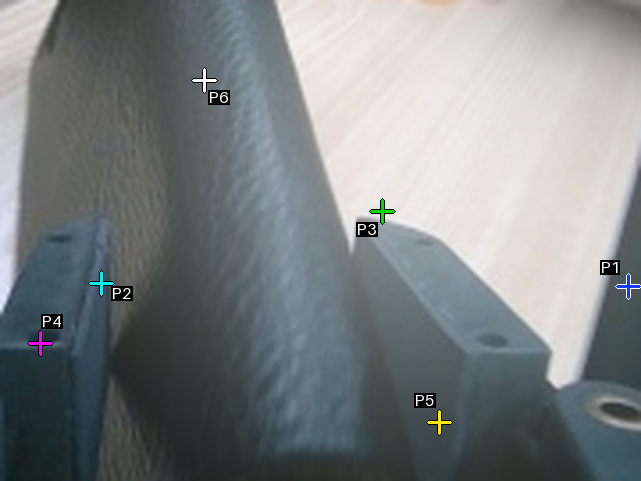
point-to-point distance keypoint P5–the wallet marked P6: 0.059 m
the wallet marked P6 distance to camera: 0.111 m
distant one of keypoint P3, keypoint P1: keypoint P1
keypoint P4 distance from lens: 0.068 m
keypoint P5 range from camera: 0.078 m
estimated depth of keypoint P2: 0.087 m
